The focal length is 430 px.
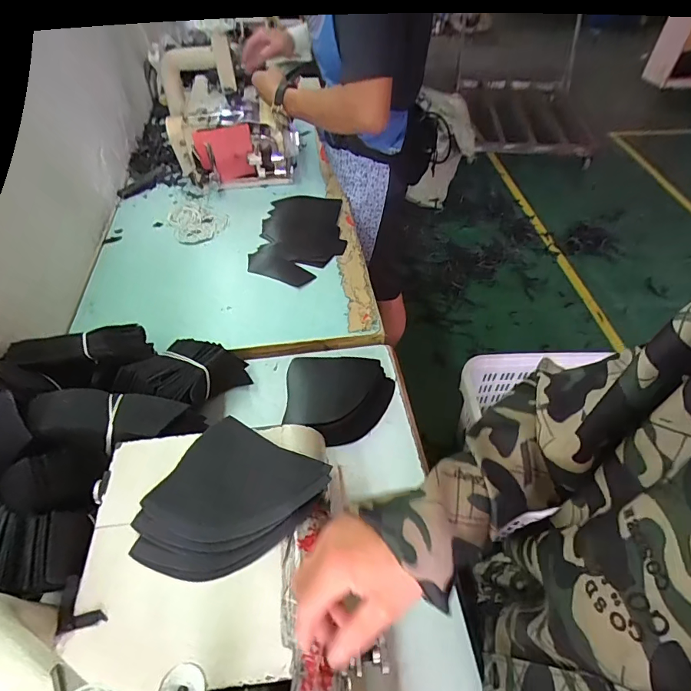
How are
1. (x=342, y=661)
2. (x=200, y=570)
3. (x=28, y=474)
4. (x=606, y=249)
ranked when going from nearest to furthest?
(x=342, y=661) → (x=200, y=570) → (x=28, y=474) → (x=606, y=249)

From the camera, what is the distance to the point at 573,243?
232.0cm

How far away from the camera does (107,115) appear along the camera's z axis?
98.3cm

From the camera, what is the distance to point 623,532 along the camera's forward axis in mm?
233

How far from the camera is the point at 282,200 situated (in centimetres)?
100.2

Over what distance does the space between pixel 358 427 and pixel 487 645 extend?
0.287 m

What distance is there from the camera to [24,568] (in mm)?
334

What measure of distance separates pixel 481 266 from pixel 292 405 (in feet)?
5.466

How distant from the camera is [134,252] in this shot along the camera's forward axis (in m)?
0.859

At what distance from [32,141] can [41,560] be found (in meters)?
0.773

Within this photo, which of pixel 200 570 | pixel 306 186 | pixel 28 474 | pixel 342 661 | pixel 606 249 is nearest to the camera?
pixel 342 661

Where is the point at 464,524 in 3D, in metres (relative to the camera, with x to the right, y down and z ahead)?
(0.083, 0.125, 0.303)

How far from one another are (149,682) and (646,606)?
33.8cm

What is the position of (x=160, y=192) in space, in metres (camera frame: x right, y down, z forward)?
(-0.428, -0.355, 1.001)

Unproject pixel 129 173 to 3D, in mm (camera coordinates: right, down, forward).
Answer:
(-525, -417, 1049)

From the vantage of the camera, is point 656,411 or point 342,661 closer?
point 656,411

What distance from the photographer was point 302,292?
0.786m

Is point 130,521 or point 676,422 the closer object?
point 676,422

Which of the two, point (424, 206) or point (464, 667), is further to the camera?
point (424, 206)

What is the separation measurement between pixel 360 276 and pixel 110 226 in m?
0.555

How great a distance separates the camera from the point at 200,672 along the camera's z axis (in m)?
0.327

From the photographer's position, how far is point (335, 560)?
11.56 inches

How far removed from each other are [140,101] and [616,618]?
145.0cm
